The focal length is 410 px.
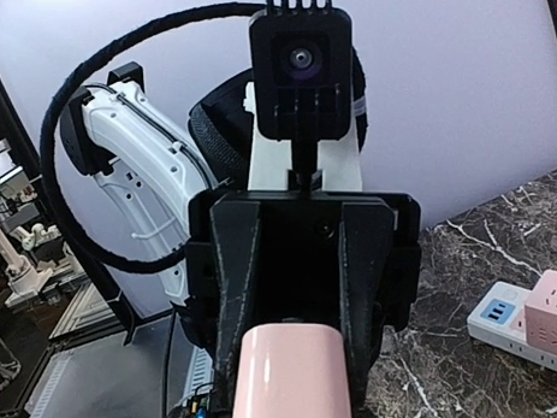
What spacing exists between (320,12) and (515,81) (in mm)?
704

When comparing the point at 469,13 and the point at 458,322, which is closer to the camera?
the point at 458,322

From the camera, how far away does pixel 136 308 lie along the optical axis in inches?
31.42

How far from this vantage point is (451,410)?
376mm

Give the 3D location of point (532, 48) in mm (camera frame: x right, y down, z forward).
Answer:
(478, -302, 637)

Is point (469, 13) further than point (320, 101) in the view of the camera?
Yes

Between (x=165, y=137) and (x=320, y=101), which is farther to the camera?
(x=165, y=137)

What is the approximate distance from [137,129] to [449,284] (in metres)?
0.458

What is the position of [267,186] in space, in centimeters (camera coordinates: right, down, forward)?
(-0.5, -1.0, 18.6)

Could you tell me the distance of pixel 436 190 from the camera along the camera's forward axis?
2.399ft

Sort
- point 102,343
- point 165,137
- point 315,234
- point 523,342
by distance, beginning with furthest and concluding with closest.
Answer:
point 102,343 → point 523,342 → point 165,137 → point 315,234

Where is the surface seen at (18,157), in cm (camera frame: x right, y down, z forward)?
(-47.4, -9.7, 64.7)

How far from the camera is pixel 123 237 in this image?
2.394 feet

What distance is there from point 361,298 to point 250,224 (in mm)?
50

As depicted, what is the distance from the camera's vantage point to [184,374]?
0.606 meters

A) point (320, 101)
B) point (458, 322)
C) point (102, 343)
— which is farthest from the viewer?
point (102, 343)

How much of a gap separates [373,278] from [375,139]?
1.969 feet

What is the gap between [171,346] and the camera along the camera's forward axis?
68.9 cm

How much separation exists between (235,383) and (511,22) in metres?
0.781

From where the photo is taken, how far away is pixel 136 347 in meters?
0.728

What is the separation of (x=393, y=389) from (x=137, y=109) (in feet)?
1.343

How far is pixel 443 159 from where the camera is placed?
27.95 inches

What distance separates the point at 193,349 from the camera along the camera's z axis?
656 mm
